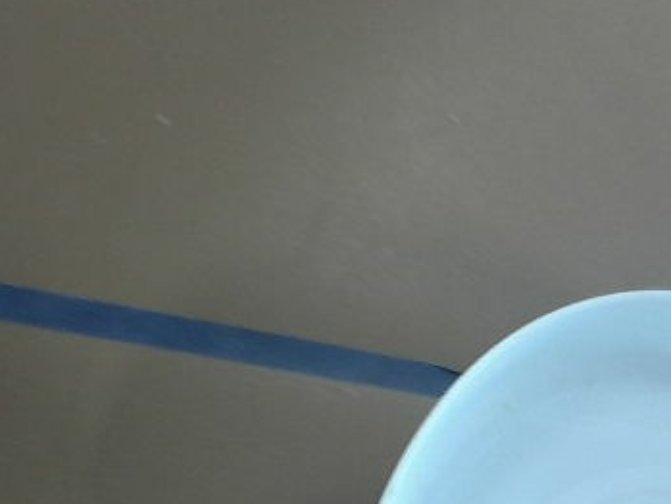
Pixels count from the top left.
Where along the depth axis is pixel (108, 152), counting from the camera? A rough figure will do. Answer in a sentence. Pixel (108, 152) has a depth from the camera of 25 cm.
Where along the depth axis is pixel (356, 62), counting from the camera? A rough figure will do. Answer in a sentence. Pixel (356, 62) has a depth from the camera of 29 cm.
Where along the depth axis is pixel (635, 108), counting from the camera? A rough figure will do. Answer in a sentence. Pixel (635, 108) has a depth from the camera of 33 cm.
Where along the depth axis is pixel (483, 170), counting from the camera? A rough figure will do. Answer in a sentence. Pixel (483, 170) has a depth from the camera of 29 cm.
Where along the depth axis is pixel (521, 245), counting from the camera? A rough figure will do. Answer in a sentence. Pixel (521, 245) has a depth from the camera of 29 cm.
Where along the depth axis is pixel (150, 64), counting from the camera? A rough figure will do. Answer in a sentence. Pixel (150, 64) has a depth from the camera of 26 cm.
